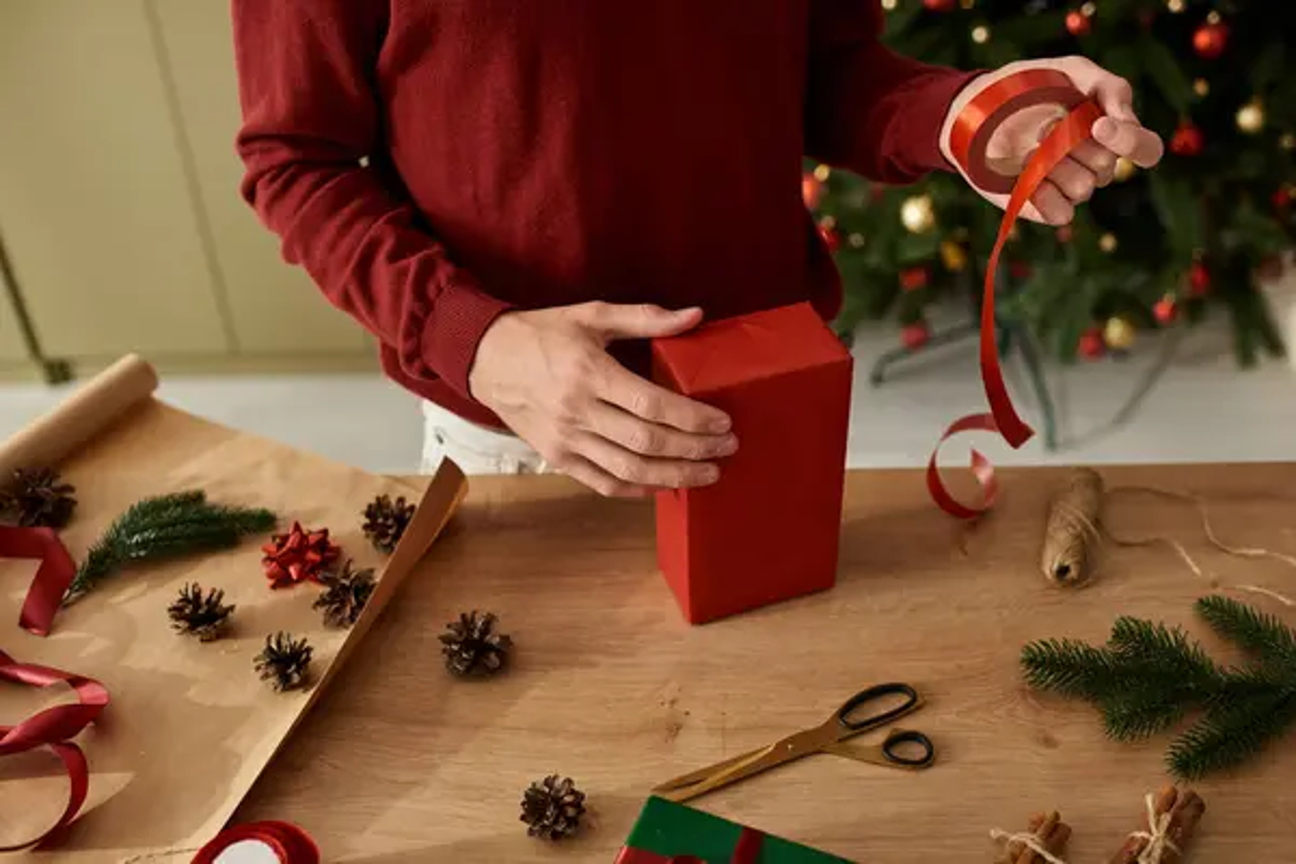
Width of the red gift box at 767,465 greater than 7.2 in? Answer yes or no.
Answer: no
What is the longest measurement of the scissors at 821,744, in inches?
Answer: 6 in
Give me a length estimate for the red gift box at 767,465. (Unit: inches)
Answer: 7 in
